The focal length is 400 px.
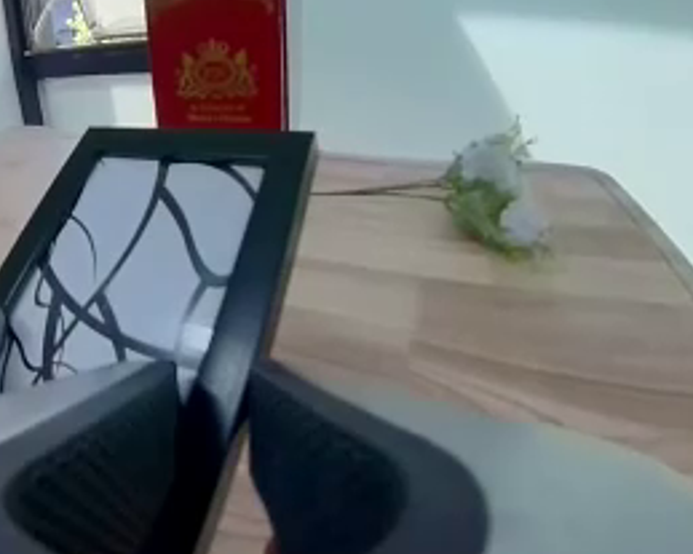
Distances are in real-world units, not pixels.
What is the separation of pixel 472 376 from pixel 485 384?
0.036 ft

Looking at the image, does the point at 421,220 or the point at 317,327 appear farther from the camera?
the point at 421,220

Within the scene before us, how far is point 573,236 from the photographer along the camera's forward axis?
480 millimetres

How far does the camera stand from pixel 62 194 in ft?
0.42

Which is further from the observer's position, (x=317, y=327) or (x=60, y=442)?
(x=317, y=327)

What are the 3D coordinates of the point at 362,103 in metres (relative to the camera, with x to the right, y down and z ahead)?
(0.060, -0.450, 1.023)

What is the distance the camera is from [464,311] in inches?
14.43

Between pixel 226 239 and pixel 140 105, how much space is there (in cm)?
122.7

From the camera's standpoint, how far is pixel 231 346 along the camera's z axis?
0.394ft

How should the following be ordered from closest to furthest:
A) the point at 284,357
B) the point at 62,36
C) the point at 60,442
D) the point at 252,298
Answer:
1. the point at 60,442
2. the point at 252,298
3. the point at 284,357
4. the point at 62,36

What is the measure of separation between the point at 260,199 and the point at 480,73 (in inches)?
39.95

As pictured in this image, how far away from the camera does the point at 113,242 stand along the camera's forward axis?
0.13 metres

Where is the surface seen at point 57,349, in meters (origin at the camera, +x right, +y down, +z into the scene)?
(-0.094, 0.030, 0.116)

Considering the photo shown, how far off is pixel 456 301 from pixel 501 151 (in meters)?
0.17

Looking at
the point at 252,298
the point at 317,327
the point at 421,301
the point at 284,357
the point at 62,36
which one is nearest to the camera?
the point at 252,298

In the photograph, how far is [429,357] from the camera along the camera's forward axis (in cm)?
32.2

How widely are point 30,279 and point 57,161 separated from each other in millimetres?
651

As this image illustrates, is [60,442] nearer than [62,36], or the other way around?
[60,442]

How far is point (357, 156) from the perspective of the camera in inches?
26.25

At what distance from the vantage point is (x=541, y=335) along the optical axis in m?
0.35

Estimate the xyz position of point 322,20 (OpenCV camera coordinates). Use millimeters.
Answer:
(-27, -644, 903)

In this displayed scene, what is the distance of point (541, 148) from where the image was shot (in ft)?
3.42

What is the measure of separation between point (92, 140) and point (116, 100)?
122.4 centimetres
